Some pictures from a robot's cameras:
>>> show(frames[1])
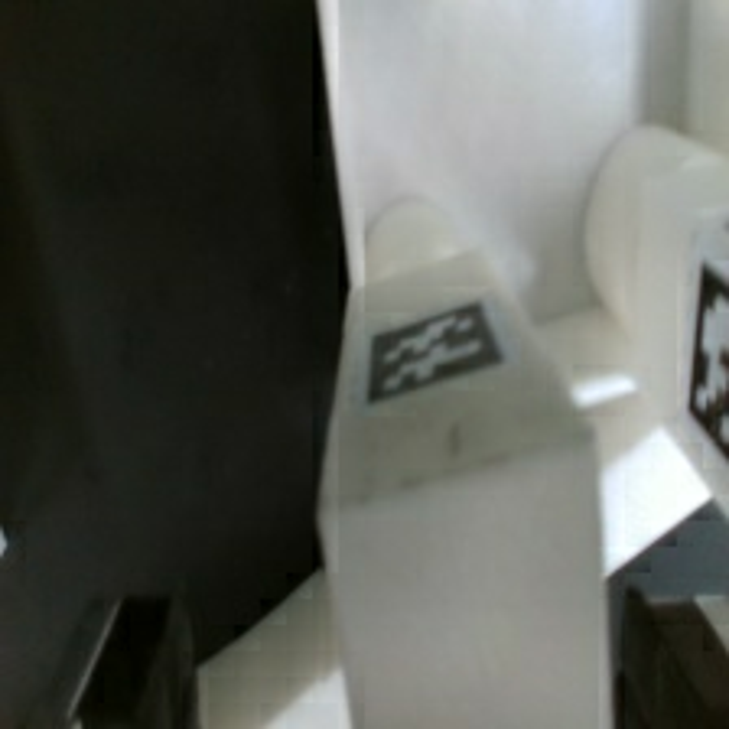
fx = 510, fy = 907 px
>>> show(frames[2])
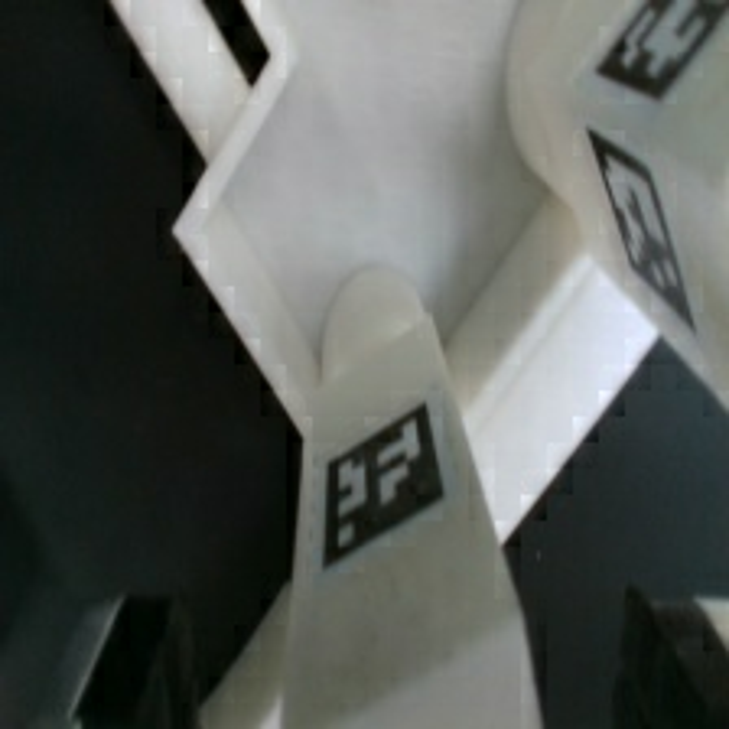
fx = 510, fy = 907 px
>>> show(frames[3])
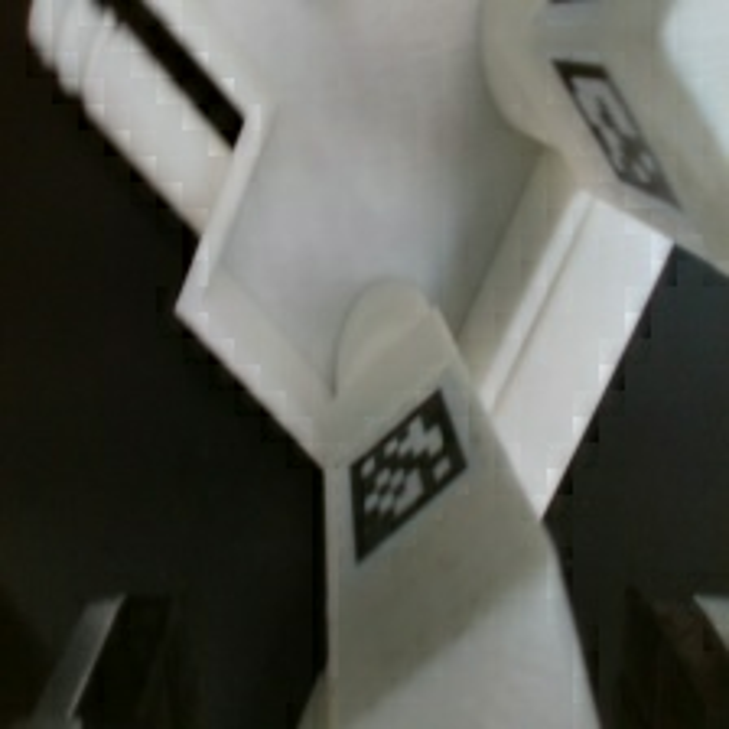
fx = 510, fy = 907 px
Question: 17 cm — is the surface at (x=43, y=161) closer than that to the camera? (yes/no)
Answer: Yes

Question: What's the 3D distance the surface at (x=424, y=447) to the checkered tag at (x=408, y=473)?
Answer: 0.4 cm

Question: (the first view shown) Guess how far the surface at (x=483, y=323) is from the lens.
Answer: 8.8 cm

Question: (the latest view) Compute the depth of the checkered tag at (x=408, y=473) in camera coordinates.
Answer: 8.9 cm

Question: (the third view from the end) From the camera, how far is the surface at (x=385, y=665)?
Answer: 6.1 cm

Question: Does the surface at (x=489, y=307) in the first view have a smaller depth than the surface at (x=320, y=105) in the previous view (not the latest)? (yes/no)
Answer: Yes

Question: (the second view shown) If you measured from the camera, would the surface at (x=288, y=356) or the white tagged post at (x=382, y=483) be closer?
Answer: The white tagged post at (x=382, y=483)

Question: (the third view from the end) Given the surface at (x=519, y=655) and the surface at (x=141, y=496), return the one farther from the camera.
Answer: The surface at (x=141, y=496)

